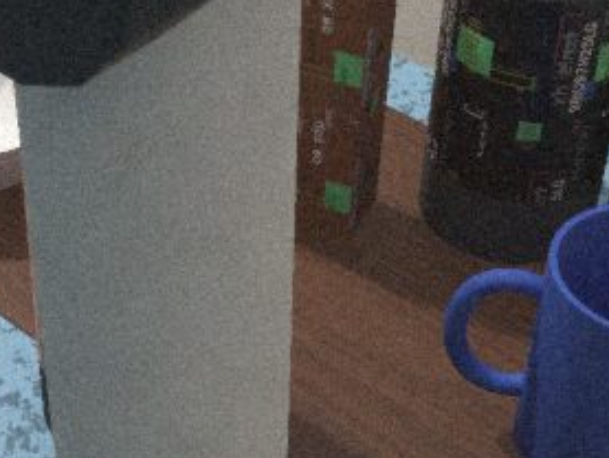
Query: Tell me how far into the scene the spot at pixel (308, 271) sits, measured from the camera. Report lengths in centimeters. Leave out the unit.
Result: 79.1
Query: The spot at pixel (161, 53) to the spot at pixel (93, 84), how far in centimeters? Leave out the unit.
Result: 1.5
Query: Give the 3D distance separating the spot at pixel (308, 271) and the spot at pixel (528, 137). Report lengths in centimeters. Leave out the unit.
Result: 12.6
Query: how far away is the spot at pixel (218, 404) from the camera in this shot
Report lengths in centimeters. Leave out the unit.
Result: 34.3
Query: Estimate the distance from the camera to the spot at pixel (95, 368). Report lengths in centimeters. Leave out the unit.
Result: 33.6
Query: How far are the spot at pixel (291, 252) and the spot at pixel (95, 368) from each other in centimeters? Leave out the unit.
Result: 5.0
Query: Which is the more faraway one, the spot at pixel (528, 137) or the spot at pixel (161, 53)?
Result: spot at pixel (528, 137)
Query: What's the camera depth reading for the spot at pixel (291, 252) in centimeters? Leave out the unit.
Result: 34.3
